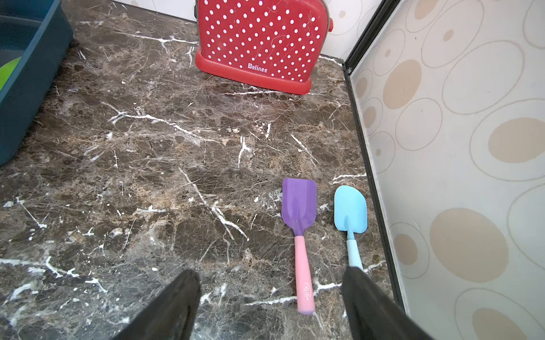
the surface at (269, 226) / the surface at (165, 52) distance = 17.6 in
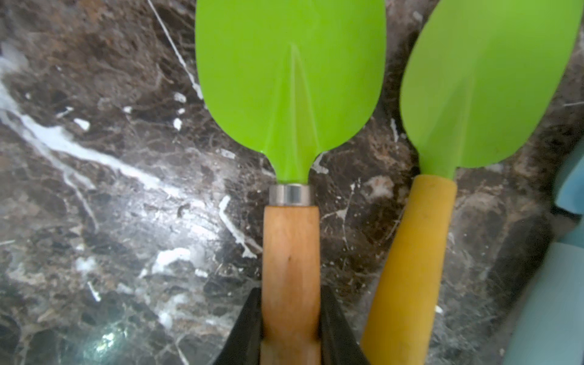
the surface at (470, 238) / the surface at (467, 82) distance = 3.0 in
